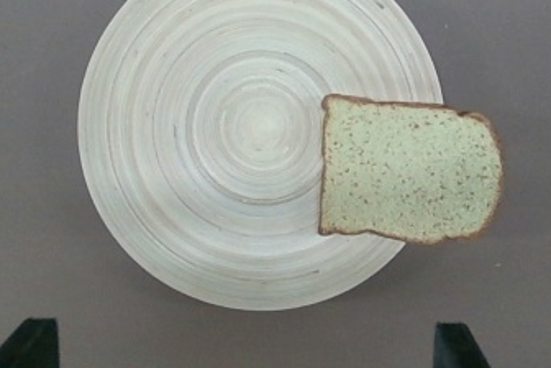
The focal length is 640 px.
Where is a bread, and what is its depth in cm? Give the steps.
Pixel: (412, 170)
Endpoints: (323, 164), (501, 179)
Size in pixels = sqrt((501 - 323)**2 + (179 - 164)**2) = 179 px
True size ~ 13.9 cm
Distance from the camera = focal length * true size / size in pixels = 640 * 13.9 / 179 = 49.7 cm
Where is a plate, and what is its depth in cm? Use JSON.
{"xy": [212, 69], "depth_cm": 53.8}
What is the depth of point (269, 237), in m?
0.541
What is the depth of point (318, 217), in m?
0.541
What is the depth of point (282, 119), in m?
0.543
